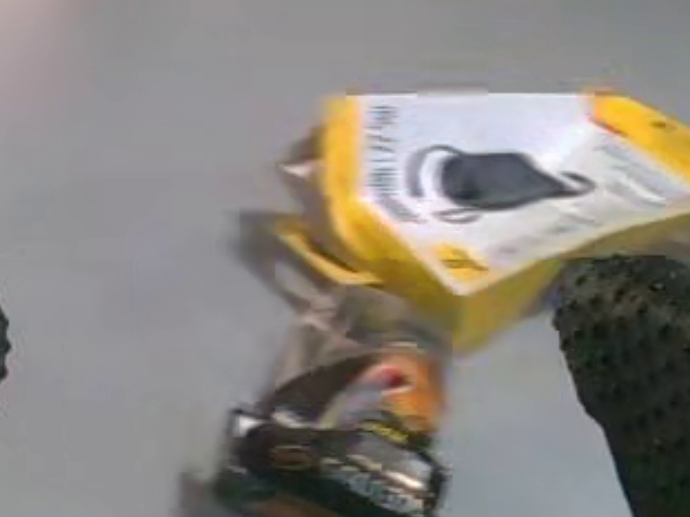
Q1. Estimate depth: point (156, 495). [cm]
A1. approx. 23.8 centimeters

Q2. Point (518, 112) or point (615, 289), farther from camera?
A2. point (518, 112)

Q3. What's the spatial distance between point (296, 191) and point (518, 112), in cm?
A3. approx. 10.8 centimeters

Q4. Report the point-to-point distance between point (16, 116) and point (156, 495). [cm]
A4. approx. 23.2 centimeters

